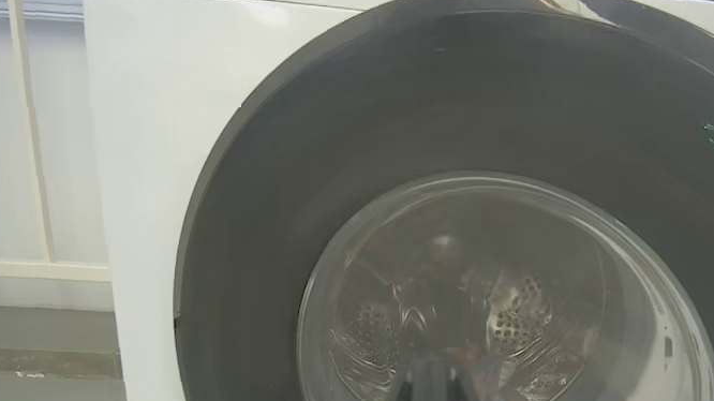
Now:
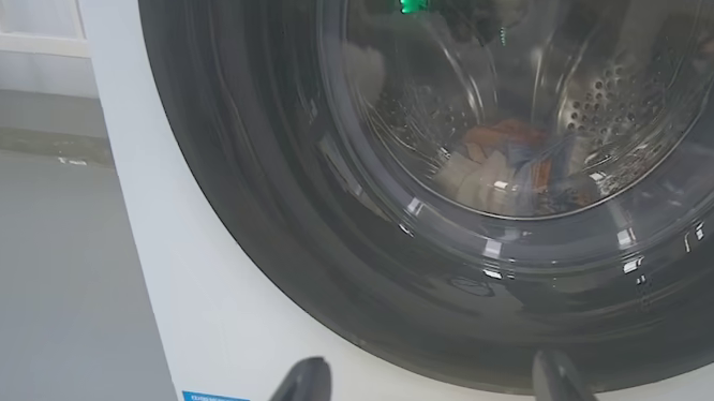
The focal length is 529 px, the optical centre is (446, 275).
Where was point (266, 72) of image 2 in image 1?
[264, 354]
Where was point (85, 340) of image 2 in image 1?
out of view
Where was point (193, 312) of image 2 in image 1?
out of view
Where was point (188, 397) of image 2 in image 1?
out of view
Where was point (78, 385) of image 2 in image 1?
out of view
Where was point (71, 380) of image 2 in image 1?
out of view
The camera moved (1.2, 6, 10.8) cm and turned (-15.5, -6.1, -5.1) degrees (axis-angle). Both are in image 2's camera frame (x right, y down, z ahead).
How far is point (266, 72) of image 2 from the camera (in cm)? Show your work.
In image 1: (264, 354)
Lens distortion: small
With the camera's turn undone = (264, 354) rotated by (15.5, 6.1, 5.1) degrees = (325, 196)
Shift in y = 196 − 72 = 124 px
Pixels from centre = 196 − 275 = -79 px
Depth = (focal length × move down − pixels from centre × move ahead) / shift = (529 × 6 − (-79) × 10.8) / 124 = (3174 − (-853.2)) / 124 = 4027.2 / 124 = 32.5 cm
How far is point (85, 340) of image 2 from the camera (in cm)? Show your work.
In image 1: out of view, so can't triangulate
Depth ≈ 70.0 cm
